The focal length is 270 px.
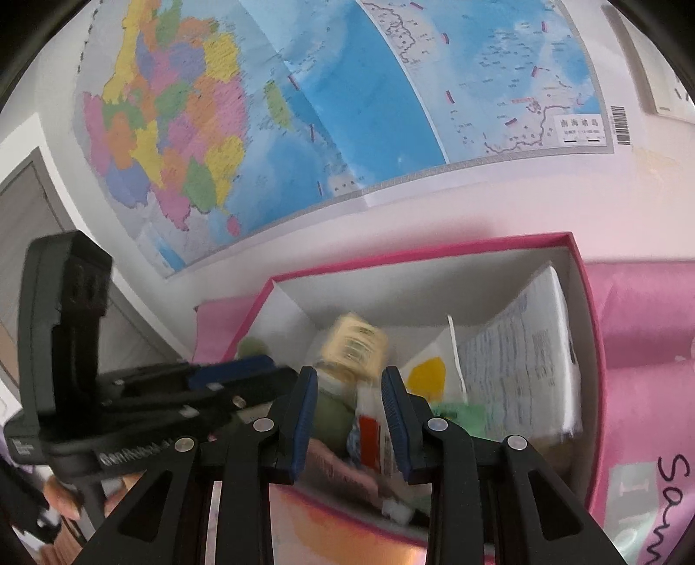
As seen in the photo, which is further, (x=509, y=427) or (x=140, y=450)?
(x=509, y=427)

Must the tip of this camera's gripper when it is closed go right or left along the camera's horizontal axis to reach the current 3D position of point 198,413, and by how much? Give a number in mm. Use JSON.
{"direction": "left", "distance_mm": 63}

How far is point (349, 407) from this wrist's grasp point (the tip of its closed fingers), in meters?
0.084

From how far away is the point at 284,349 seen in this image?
0.965 ft

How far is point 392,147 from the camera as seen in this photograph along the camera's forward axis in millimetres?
172

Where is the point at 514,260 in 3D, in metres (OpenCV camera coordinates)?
(0.110, -0.030, 0.152)

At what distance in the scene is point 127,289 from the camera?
1.028 m

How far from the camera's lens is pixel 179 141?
0.780 feet

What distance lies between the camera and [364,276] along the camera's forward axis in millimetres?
228

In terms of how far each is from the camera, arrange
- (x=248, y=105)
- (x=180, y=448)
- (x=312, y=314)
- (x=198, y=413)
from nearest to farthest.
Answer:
(x=180, y=448) < (x=198, y=413) < (x=248, y=105) < (x=312, y=314)

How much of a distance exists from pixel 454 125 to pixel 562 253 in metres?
0.110

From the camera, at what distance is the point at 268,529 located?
1.79 inches

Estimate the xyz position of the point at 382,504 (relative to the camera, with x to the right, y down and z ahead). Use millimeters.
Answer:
(17, 104, 111)

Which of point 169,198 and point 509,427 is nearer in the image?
point 509,427

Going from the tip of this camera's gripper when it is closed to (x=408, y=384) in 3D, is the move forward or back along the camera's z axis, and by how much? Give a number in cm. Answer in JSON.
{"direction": "forward", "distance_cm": 4.2}

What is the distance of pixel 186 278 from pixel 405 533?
0.635m

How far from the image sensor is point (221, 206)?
11.85 inches

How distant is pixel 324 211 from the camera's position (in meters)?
0.247

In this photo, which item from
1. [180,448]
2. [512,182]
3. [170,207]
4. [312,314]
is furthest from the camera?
[170,207]

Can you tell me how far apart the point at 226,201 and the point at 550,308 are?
33.9cm

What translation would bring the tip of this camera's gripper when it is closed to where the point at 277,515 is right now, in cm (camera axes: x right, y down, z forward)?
(-5.0, 10.6, 0.8)

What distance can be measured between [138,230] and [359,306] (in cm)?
60.6

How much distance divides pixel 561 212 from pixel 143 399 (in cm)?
28.0

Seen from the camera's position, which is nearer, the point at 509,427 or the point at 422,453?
the point at 422,453

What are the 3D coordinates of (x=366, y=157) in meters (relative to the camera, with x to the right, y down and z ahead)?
(0.014, -0.117, 0.188)

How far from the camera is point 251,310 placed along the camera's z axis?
0.263 metres

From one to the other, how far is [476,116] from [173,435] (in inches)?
9.13
